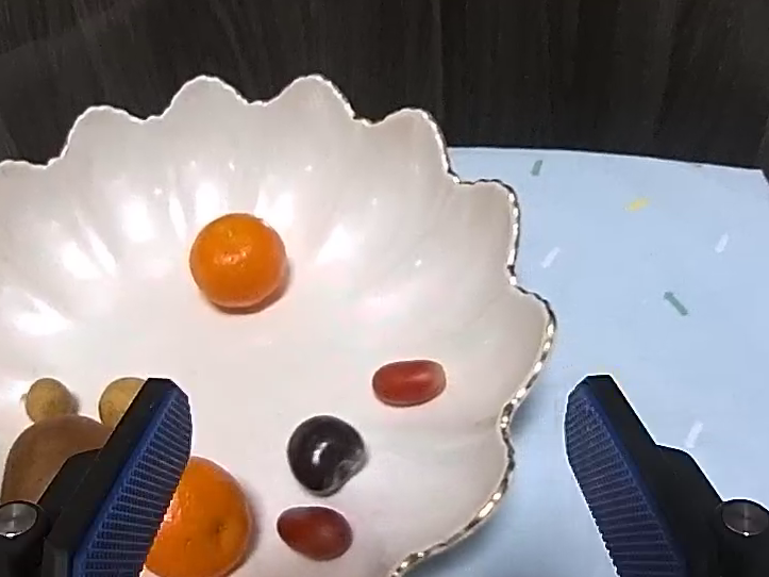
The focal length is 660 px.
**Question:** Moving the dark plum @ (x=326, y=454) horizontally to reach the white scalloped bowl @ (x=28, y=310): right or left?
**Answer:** left

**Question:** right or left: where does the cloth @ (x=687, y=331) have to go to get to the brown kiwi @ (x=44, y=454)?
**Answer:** left

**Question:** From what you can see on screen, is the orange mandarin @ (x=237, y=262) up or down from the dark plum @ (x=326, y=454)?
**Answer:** up

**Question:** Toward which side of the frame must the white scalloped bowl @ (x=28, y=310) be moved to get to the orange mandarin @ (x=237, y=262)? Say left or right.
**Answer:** right

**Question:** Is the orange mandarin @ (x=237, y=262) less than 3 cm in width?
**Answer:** No

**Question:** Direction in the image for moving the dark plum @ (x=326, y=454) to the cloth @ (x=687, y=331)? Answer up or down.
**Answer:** up

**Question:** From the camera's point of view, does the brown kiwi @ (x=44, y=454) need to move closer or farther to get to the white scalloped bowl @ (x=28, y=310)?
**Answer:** farther

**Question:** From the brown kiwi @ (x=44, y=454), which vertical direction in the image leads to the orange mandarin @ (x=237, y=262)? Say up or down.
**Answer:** up

